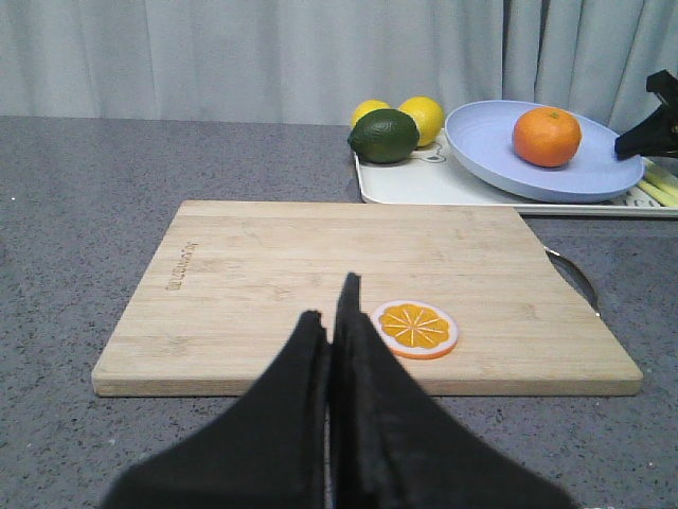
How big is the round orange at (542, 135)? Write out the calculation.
True size: about 7.2 cm
Endpoints: (515, 126), (577, 146)
Size in the image = sqrt((577 - 515)^2 + (146 - 126)^2) = 65 px
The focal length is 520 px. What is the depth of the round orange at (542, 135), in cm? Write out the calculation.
Depth = focal length * true size / size in the image = 520 * 7.2 / 65 = 57.6 cm
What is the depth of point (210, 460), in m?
0.06
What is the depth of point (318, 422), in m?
0.09
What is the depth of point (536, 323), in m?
0.36
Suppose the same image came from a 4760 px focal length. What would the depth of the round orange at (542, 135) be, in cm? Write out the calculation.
Depth = focal length * true size / size in the image = 4760 * 7.2 / 65 = 527.3 cm
